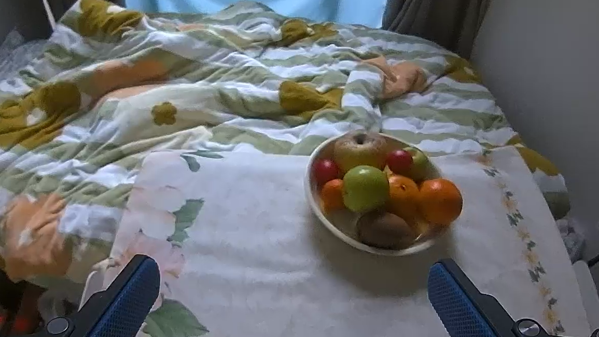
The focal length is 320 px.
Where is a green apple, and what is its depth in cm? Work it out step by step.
Location: (366, 188)
Endpoints: (365, 165), (365, 213)
Apparent size = 213 - 165 = 48 px
Actual size: about 5.3 cm
Distance from the camera = focal length * actual size / apparent size = 320 * 5.3 / 48 = 35.3 cm
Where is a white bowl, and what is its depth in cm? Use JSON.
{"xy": [339, 232], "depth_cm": 33.9}
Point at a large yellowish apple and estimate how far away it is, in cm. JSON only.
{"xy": [360, 150], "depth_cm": 38.8}
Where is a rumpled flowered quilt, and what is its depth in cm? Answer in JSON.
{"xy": [173, 99], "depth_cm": 75.6}
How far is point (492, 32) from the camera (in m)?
1.127
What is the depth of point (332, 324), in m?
0.301
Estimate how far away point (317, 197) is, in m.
0.399
